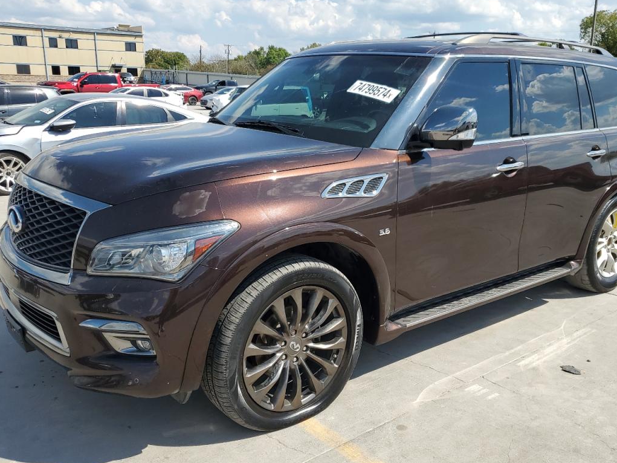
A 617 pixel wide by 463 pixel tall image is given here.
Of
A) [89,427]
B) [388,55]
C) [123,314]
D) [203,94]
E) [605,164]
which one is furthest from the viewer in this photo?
[203,94]

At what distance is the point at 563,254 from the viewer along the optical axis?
477 centimetres

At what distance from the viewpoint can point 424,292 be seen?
12.2 feet

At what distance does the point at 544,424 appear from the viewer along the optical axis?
3.30m

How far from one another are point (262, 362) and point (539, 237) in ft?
7.93

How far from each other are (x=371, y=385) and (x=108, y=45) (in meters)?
84.7

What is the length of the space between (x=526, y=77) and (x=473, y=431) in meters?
2.47

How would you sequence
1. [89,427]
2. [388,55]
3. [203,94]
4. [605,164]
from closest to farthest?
[89,427], [388,55], [605,164], [203,94]

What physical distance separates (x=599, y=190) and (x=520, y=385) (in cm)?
196

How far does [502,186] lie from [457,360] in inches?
47.6

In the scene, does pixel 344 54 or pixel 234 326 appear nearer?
pixel 234 326

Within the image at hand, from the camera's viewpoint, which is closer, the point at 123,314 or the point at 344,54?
the point at 123,314

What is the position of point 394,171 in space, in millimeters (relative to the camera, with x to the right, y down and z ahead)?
(485, -333, 3408)

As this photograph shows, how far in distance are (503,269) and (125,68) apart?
83.8m

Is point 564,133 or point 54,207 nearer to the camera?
point 54,207

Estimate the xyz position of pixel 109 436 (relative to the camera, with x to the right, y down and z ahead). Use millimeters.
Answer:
(-1033, 1062, 3187)

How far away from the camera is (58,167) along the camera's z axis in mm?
3243

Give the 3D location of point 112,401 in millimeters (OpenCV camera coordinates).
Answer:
(-1123, 974, 3533)

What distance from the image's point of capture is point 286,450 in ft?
10.1

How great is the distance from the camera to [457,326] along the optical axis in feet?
15.4

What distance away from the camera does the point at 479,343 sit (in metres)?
4.38

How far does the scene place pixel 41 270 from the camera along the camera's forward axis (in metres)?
2.96

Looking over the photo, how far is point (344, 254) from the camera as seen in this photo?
339cm
